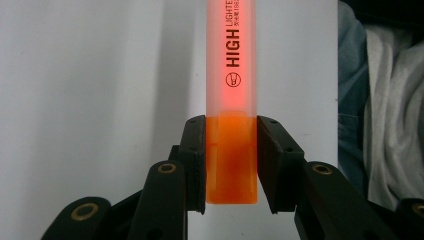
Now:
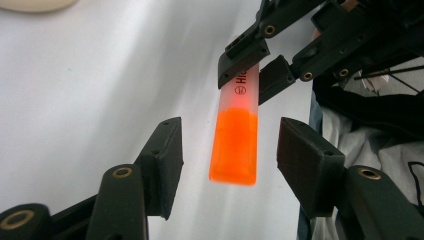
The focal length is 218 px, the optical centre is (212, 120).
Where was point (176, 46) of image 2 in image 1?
out of view
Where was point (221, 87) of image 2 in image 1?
moved
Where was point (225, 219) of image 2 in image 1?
hidden
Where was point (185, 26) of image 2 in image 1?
out of view
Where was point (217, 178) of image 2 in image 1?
moved
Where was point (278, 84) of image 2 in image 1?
moved
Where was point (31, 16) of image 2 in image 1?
out of view
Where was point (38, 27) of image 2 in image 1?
out of view
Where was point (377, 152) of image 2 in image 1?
out of view
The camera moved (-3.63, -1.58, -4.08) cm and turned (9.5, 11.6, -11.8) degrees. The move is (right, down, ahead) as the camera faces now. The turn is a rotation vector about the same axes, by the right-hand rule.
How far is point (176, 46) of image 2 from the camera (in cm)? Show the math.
In image 1: out of view, so can't triangulate
Depth by eye ≈ 22.2 cm
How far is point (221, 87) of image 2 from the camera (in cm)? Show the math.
In image 1: it moved, so can't triangulate
Depth by eye ≈ 14.1 cm
